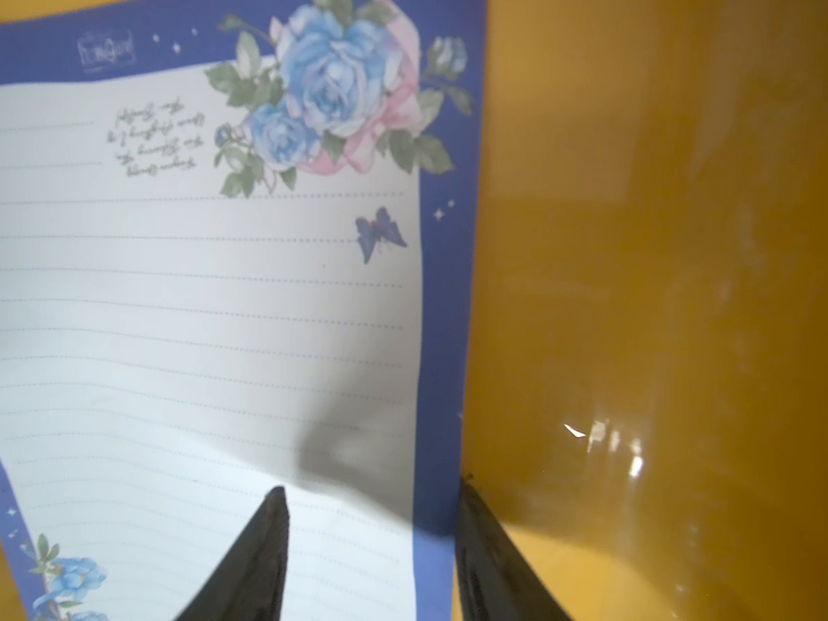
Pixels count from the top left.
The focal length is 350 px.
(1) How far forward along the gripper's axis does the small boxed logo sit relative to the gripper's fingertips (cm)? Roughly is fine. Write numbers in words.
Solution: Three centimetres
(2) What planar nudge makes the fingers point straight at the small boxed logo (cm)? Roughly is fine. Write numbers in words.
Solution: Left six centimetres, then up ten centimetres
